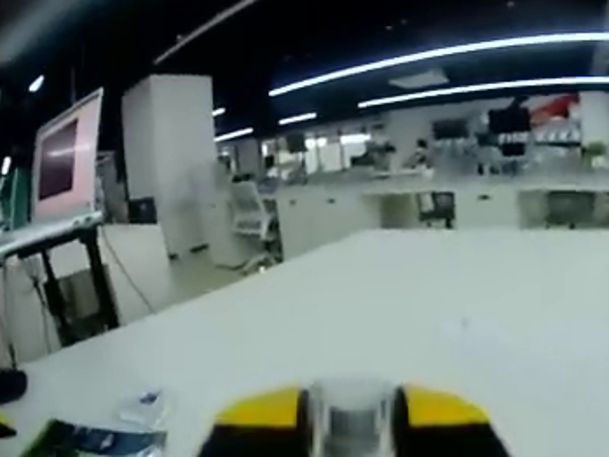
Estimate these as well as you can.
Tell me the distance from the camera to the spot at x=527, y=122. Answer in m. No need to be exact.
Answer:
Roughly 3.8 m.
Distance from camera: which is greater, the spot at x=438, y=112 or the spot at x=564, y=302?
Answer:
The spot at x=438, y=112.
Give the 3D distance separating the spot at x=128, y=136 and the spot at x=438, y=112. Answer in m. No need to be exact.
Answer:
Roughly 4.0 m.
How far away does the spot at x=128, y=136 sit from the point where this was shot? Answer in m. No need to be exact.
Answer:
Roughly 4.4 m.
